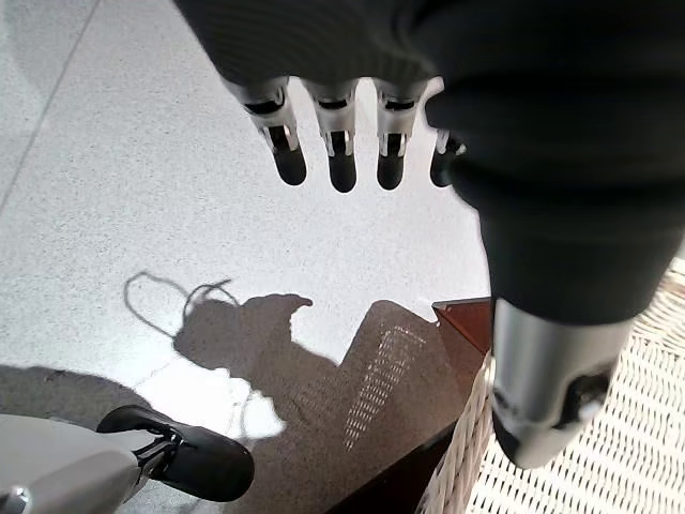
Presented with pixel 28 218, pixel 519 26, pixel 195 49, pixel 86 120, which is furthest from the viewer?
pixel 195 49

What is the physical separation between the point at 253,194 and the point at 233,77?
1.721 ft

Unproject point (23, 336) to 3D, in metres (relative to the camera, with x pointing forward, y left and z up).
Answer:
(0.421, 0.411, -0.076)

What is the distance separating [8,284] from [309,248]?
0.41 metres

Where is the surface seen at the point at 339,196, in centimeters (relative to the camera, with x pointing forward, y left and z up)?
(63.8, 1.9, 15.2)

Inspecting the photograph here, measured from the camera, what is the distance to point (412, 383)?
56.9 cm

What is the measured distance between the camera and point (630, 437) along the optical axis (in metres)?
0.26

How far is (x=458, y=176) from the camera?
0.06 metres

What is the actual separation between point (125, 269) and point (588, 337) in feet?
1.82

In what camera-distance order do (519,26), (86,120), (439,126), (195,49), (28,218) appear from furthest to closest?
(195,49) → (86,120) → (28,218) → (439,126) → (519,26)

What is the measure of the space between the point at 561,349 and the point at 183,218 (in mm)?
561

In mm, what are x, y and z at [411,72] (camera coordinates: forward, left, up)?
(77, -14, 47)

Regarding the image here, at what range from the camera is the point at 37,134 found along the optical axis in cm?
49.4

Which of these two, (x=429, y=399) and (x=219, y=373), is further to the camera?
(x=429, y=399)

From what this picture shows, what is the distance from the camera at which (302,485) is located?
470 millimetres

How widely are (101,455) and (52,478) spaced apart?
50 millimetres

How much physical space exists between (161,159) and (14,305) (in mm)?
284

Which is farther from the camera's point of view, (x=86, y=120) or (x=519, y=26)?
(x=86, y=120)

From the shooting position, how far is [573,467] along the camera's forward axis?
233 mm

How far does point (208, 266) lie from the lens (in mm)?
516

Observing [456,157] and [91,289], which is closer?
[456,157]

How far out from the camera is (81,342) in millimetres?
439

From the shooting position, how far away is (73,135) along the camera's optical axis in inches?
20.11
